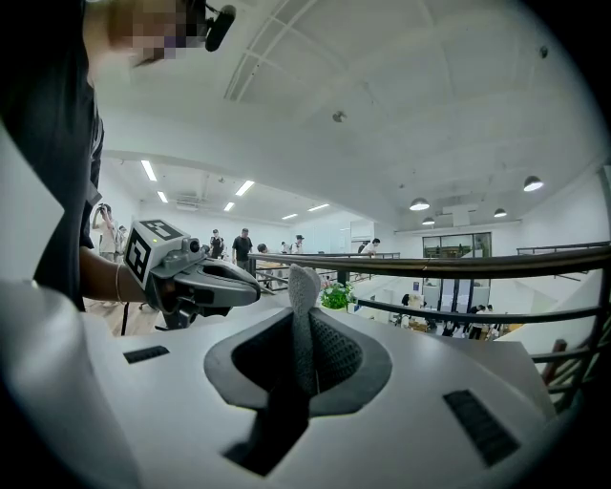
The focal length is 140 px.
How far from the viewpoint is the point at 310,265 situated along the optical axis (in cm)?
101.8

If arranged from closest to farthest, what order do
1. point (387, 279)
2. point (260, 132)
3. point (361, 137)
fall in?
point (260, 132) < point (361, 137) < point (387, 279)

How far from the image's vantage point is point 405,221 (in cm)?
580.3

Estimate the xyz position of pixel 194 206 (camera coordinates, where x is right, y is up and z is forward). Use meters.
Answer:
(-4.787, 1.460, 5.459)

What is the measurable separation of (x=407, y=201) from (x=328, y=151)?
3911mm

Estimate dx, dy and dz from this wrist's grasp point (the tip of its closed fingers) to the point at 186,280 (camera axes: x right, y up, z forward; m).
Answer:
(-0.134, 0.004, 0.038)

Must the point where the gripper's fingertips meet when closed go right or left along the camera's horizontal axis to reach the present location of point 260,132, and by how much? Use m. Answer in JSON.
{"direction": "left", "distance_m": 0.670}

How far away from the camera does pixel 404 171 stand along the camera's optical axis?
10.818 ft

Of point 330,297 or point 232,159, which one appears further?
point 232,159

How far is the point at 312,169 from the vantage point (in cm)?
266.3

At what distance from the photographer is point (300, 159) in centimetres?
247.6

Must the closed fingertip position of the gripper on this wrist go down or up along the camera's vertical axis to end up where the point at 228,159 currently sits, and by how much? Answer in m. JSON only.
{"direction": "up", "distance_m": 1.190}

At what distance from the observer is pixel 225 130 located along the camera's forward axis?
165.0 centimetres

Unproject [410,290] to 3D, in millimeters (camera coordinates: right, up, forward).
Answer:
(5294, -2495, 5865)

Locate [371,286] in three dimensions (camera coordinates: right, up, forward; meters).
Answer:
(2.127, -1.421, 4.069)

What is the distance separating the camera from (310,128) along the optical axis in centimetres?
249.0

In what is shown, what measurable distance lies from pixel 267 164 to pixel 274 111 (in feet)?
3.47

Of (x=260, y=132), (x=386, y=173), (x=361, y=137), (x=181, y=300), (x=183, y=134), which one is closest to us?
(x=181, y=300)

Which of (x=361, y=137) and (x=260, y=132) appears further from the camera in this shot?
(x=361, y=137)

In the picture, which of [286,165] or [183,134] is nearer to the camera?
[183,134]

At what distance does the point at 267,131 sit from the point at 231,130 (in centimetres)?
60.2

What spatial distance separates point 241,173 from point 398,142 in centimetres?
331.7

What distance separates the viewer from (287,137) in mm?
2256

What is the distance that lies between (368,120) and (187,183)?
5.95m

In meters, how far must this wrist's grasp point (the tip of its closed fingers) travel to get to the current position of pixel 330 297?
0.49

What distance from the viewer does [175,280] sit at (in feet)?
0.47

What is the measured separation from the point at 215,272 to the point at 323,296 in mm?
453
